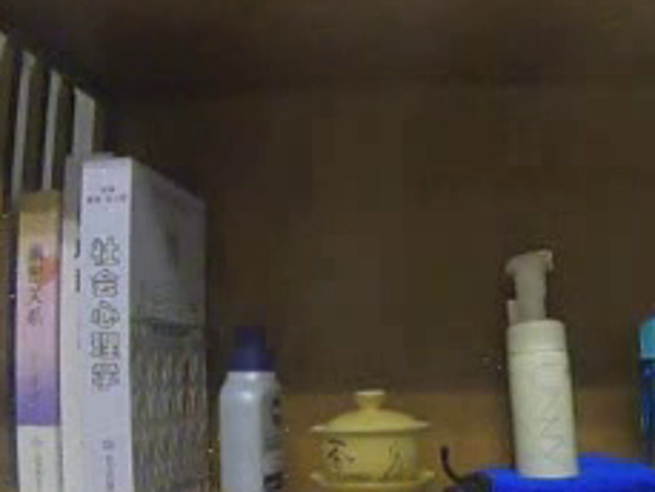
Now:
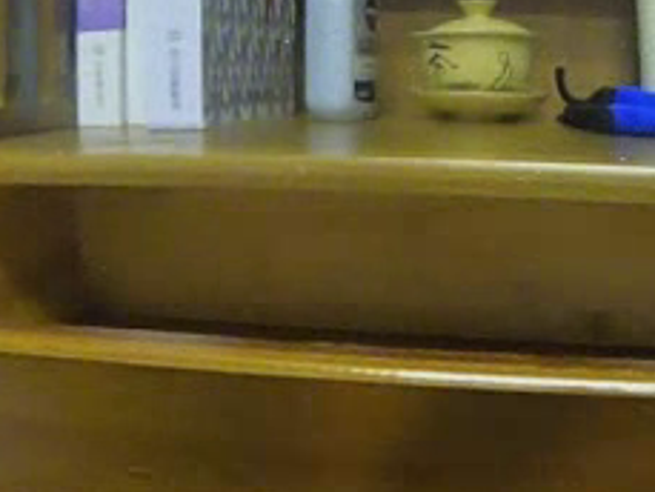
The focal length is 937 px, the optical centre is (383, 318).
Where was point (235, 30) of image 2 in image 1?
[159, 431]
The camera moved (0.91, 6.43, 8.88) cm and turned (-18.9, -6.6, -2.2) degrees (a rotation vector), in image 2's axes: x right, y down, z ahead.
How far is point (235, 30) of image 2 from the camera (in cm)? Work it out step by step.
In image 1: (159, 431)
Lens distortion: too large to triangulate
Depth ≈ 50.4 cm
